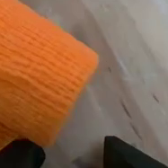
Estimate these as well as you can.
[request] How far apart, point to point, are pixel (152, 84) and pixel (129, 14)? Use centimeters. No need to be exact. Just the number.
[reply] 3
[request] What distance separates pixel (136, 70) from the camera? Use centimeters. No need to be exact. Just the number.
[reply] 13
[request] Between pixel (136, 70) and pixel (23, 48), how far is it? Use centimeters. No need to be exact. Just the number.
[reply] 6
[request] What's the as-the-crow-flies distance from pixel (74, 13) to pixel (119, 25)? Use centimeters. No need to be exact. Just the number.
[reply] 2
